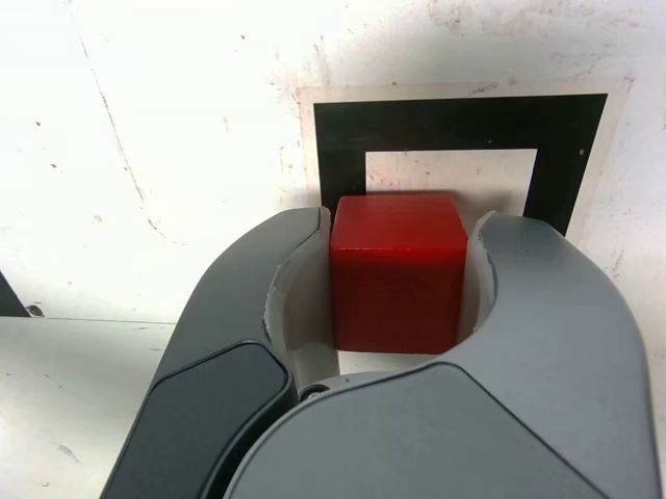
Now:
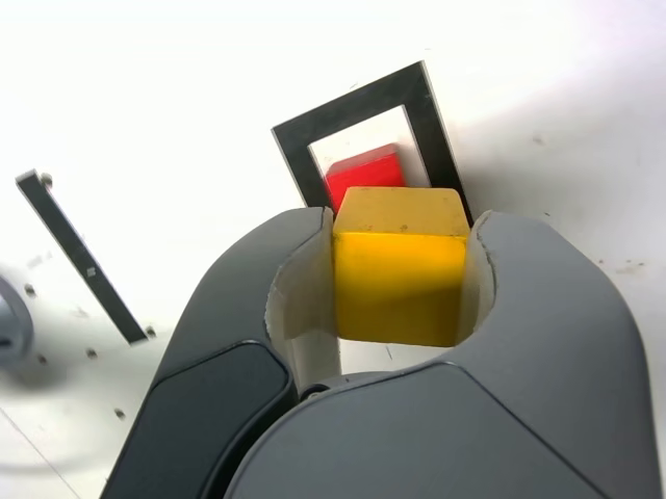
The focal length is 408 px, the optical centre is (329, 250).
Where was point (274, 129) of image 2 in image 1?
[318, 107]
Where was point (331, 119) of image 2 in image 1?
[419, 127]
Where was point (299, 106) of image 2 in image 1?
[376, 86]
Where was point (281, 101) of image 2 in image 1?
[350, 66]
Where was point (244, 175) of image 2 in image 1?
[242, 158]
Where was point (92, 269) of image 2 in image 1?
out of view
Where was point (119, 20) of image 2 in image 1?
out of view
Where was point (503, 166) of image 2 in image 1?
[616, 277]
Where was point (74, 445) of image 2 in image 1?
out of view
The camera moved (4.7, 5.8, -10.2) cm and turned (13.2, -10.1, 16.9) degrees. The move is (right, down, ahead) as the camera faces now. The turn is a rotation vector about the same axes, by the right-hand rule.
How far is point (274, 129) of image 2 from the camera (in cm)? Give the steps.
In image 1: (318, 107)
Lens distortion: small
With the camera's turn undone = (318, 107) rotated by (-13.2, 10.1, -16.9) degrees = (362, 203)
Parallax in x = 362 - 274 = 88 px
Pixels from centre = 362 - 329 = 33 px
Depth = (focal length · move right - pixels from centre · move ahead) / parallax = (408 · 4.7 - 33 · (-10.2)) / 88 = (1917.6 - (-336.6)) / 88 = 2254.2 / 88 = 25.6 cm
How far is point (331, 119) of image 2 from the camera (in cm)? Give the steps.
In image 1: (419, 127)
Lens distortion: small
With the camera's turn undone = (419, 127) rotated by (-13.2, 10.1, -16.9) degrees = (464, 189)
Parallax in x = 464 - 331 = 133 px
Pixels from centre = 464 - 329 = 135 px
Depth = (focal length · move right - pixels from centre · move ahead) / parallax = (408 · 4.7 - 135 · (-10.2)) / 133 = (1917.6 - (-1377)) / 133 = 3294.6 / 133 = 24.8 cm
